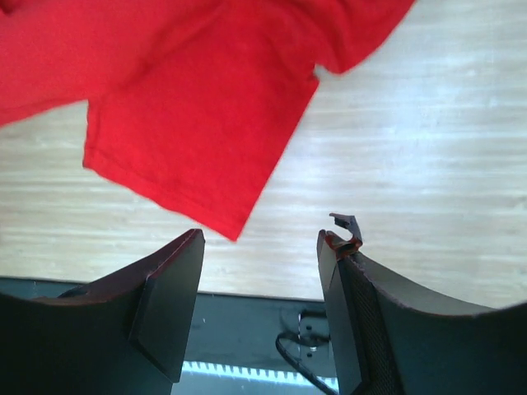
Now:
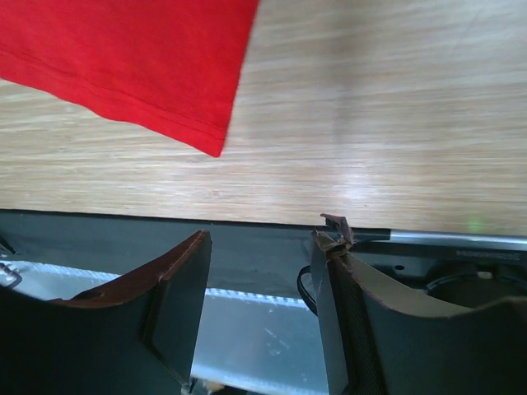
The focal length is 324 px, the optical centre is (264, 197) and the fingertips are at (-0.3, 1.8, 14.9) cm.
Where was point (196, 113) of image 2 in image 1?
[227, 211]
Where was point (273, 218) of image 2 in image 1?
[263, 291]
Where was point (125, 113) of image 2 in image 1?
[178, 208]
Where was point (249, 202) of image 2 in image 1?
[248, 277]
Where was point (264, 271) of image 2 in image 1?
[245, 341]
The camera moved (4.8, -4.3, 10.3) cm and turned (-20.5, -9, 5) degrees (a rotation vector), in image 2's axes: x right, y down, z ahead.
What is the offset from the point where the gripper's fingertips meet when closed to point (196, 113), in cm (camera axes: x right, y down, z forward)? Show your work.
Match in image 1: (227, 211)
Lens distortion: small
Without the rotation = (227, 211) rotated by (20.5, 9, -5) degrees = (274, 93)
Shift in x = 274 - 196 = 78 px
Pixels from centre = 274 - 264 = 10 px
Depth = (focal length * move right - pixels from centre * move ahead) / shift = (324 * 4.8 - 10 * 10.3) / 78 = (1555.2 - 103) / 78 = 1452.2 / 78 = 18.6 cm
Right of the camera = (x - centre x) * depth / focal length = (196 - 264) * 18.6 / 324 = -3.9 cm
Down from the camera = (y - centre y) * depth / focal length = (113 - 197) * 18.6 / 324 = -4.8 cm
From the fingertips = (right, down, depth) - fingertips = (-3.9, -4.8, 18.6) - (-0.3, 1.8, 14.9) = (-3.6, -6.6, 3.7) cm
Is that point where the fingertips would close? no
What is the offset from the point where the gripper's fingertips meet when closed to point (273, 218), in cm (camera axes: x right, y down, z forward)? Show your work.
Match in image 1: (263, 291)
Lens distortion: small
Without the rotation = (263, 291) rotated by (20.5, 9, -5) degrees = (317, 170)
Shift in y = 170 - 218 = -48 px
Pixels from centre = 170 - 197 = -27 px
Depth = (focal length * move down - pixels from centre * move ahead) / shift = (324 * (-4.3) - (-27) * 10.3) / (-48) = (-1393.2 - (-278.1)) / (-48) = -1115.1 / (-48) = 23.2 cm
Right of the camera = (x - centre x) * depth / focal length = (273 - 264) * 23.2 / 324 = 0.6 cm
Down from the camera = (y - centre y) * depth / focal length = (218 - 197) * 23.2 / 324 = 1.5 cm
From the fingertips = (right, down, depth) - fingertips = (0.6, 1.5, 23.2) - (-0.3, 1.8, 14.9) = (0.9, -0.3, 8.3) cm
Is that point where the fingertips would close? no
